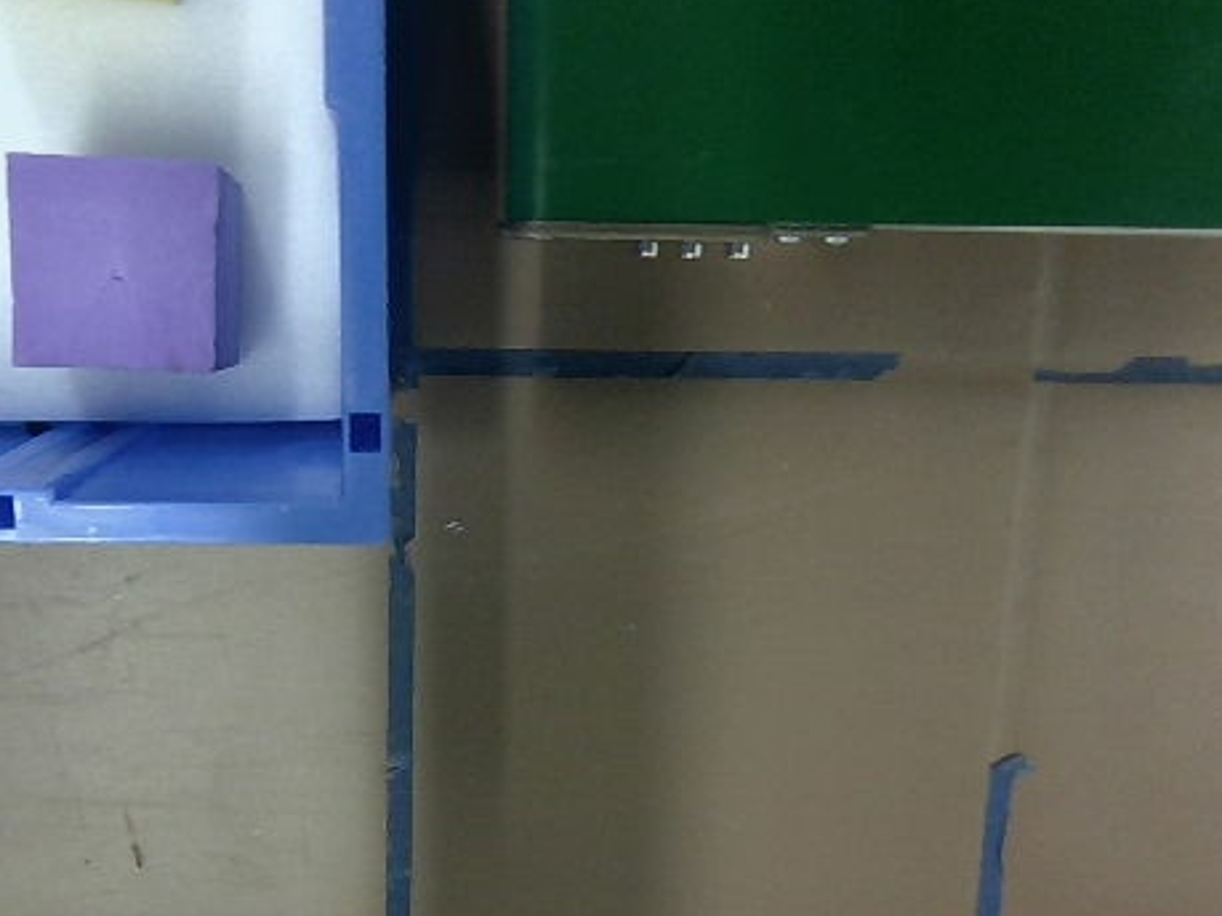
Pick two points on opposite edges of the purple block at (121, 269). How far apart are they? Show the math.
Actual size ≈ 5.9 cm
Edges: (120, 370), (124, 159)
Size in the image = √((124 − 120)² + (370 − 159)²) = 211 px
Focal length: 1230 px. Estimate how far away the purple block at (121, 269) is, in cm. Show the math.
Distance from the camera = focal length × actual size / size in the image = 1230 × 5.9 / 211 = 34.4 cm
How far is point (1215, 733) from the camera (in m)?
0.487
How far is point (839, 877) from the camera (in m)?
0.494
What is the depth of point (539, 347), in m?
0.451
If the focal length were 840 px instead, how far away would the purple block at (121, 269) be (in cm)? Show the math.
Distance from the camera = focal length × actual size / size in the image = 840 × 5.9 / 211 = 23.5 cm
